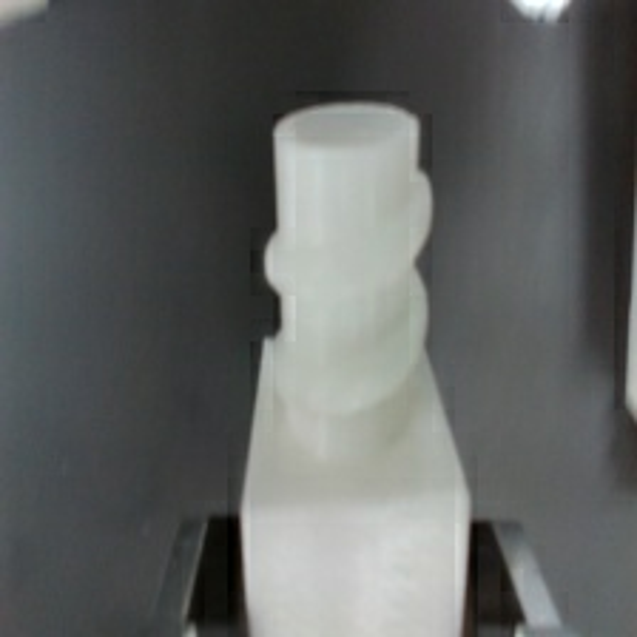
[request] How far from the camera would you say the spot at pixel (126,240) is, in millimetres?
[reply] 128 mm
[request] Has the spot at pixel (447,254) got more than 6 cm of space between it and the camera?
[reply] yes
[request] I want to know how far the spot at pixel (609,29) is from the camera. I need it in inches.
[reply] 4.5 in
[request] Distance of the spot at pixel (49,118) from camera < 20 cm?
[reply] yes
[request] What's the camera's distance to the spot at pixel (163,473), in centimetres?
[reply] 14.7 cm
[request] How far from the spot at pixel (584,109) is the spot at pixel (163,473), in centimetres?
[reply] 13.8 cm
